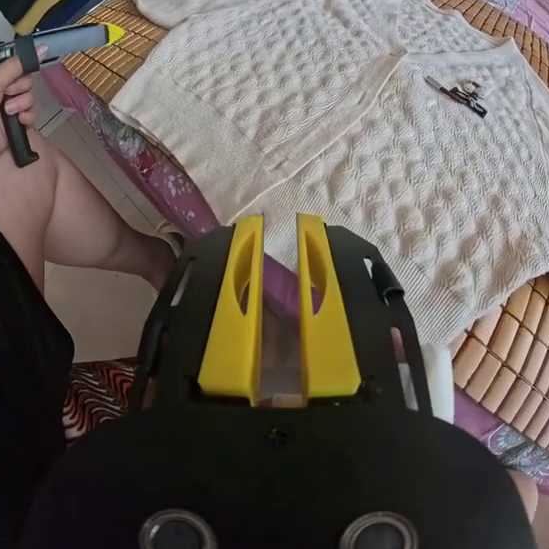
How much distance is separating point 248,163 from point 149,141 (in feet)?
0.443

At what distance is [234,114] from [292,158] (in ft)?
0.287

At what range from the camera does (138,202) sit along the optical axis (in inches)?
35.28

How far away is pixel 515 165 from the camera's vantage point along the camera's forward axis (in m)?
0.242

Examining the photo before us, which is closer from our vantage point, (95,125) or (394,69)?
(394,69)

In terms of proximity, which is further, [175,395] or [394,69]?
[394,69]

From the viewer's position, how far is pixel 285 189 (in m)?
0.240

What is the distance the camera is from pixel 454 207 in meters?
0.229

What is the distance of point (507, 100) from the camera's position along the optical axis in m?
0.273

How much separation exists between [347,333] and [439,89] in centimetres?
36.9

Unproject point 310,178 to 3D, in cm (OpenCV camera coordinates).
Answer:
(3.2, -8.5, 24.0)

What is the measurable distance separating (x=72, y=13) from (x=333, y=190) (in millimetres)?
713

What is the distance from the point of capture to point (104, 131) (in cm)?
33.8

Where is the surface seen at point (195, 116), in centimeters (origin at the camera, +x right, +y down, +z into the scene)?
(-8.8, -16.7, 26.5)

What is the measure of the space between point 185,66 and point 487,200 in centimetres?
39.1

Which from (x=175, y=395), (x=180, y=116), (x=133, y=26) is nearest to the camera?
(x=175, y=395)

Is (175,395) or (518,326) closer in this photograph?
(175,395)

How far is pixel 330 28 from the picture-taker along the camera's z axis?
0.971 feet

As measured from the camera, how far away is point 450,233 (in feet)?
0.734

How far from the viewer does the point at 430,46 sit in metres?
0.303

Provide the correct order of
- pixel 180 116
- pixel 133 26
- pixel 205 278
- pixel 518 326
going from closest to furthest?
pixel 205 278 < pixel 518 326 < pixel 180 116 < pixel 133 26

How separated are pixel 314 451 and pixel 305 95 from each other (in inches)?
12.31

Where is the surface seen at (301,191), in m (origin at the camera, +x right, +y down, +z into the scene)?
(0.024, -0.072, 0.239)
